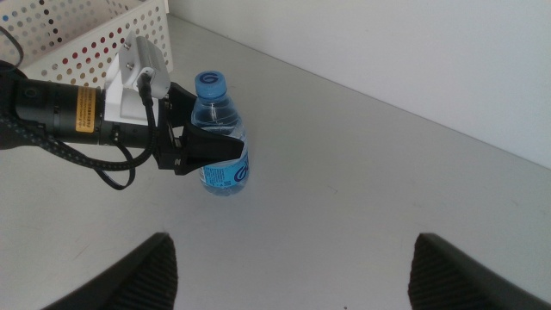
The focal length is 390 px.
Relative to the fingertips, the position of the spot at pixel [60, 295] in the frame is lower.
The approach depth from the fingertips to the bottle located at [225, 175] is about 0.347 m.
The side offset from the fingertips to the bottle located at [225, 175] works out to 0.070 m to the left.
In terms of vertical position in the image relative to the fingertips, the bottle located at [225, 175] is further up.
